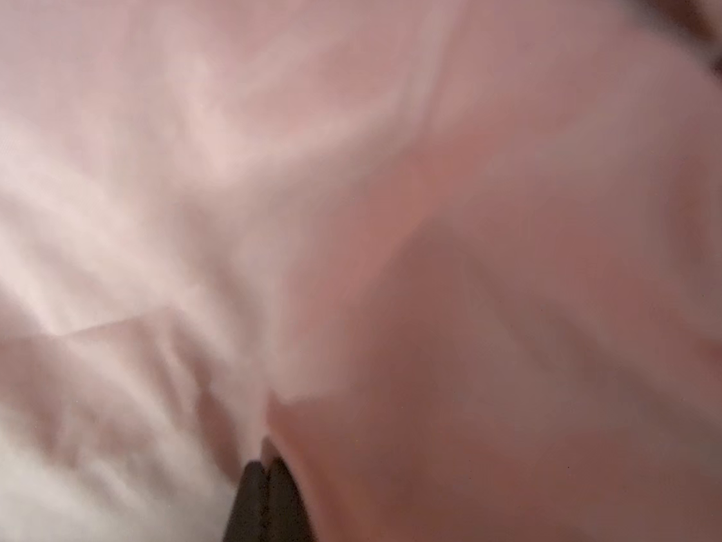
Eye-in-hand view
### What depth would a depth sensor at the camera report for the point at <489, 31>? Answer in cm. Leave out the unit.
9.1

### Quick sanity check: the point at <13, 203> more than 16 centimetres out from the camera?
No

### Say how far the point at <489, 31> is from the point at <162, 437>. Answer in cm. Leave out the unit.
11.2

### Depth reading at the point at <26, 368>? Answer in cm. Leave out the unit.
9.5

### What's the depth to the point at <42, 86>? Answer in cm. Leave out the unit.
8.7

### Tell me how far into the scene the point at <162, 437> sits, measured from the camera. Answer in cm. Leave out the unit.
10.3

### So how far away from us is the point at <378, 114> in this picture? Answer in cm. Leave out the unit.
9.2

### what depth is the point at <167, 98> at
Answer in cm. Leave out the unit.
8.8

